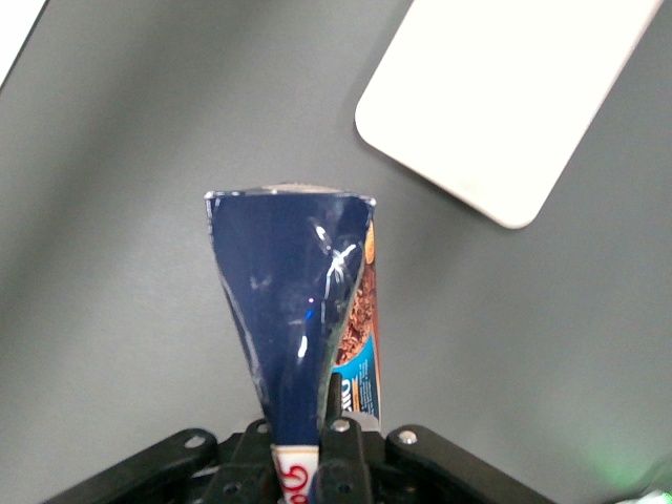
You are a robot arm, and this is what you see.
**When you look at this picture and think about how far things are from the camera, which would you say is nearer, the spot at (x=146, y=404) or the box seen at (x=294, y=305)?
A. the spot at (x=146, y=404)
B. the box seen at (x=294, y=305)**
B

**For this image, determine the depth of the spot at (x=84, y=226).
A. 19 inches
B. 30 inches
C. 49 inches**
A

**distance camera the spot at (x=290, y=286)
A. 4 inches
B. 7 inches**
A

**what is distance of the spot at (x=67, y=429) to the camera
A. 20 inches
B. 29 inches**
A

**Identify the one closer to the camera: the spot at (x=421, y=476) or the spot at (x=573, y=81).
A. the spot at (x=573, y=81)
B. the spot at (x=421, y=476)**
B

